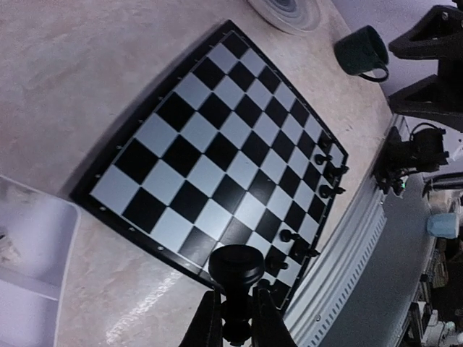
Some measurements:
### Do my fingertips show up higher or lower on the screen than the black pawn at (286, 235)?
Lower

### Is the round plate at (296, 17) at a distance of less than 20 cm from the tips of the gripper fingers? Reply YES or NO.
NO

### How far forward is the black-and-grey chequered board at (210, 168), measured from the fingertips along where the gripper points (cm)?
17.1 cm

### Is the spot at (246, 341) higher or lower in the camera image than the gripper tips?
Lower

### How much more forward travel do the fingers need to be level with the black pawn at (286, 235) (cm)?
17.1 cm

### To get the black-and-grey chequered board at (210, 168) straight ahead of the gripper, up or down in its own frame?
Down

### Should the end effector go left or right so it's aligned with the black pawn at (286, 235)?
Right

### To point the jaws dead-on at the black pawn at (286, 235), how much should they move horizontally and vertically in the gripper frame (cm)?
Right by 6.5 cm / down by 10.9 cm

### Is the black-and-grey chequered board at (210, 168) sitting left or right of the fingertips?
Left

